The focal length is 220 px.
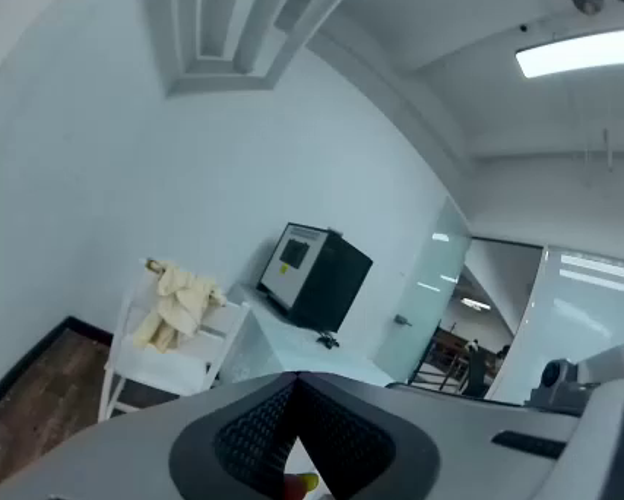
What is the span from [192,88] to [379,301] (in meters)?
2.147

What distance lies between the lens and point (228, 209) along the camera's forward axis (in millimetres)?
1282

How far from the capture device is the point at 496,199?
7.789 ft

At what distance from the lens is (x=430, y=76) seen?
1965 millimetres

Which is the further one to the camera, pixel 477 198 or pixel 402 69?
pixel 477 198

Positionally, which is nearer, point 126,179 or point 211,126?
point 126,179

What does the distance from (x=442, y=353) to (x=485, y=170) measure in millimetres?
4375

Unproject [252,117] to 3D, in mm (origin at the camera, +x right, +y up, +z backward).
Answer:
(-374, 859, -1280)

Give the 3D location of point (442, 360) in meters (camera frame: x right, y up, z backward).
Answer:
(3.246, -2.674, -4.681)

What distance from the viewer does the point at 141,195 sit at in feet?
3.410

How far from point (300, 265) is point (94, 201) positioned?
1233 millimetres

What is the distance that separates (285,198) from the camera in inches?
56.64

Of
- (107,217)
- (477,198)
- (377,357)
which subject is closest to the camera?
(107,217)

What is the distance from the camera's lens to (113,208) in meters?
0.969

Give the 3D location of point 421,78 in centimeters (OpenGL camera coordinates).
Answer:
(124.5, 193.0, -201.9)

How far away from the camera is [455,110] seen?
228.5 cm

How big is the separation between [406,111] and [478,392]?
12.104 feet

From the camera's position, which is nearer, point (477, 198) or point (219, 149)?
point (219, 149)

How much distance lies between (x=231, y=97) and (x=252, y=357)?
1481mm

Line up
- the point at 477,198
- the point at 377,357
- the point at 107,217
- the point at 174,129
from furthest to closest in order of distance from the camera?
the point at 477,198 → the point at 377,357 → the point at 174,129 → the point at 107,217

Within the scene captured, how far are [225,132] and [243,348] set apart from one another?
1230 mm

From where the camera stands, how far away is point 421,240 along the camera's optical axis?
2104 millimetres

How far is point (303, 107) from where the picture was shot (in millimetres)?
1425
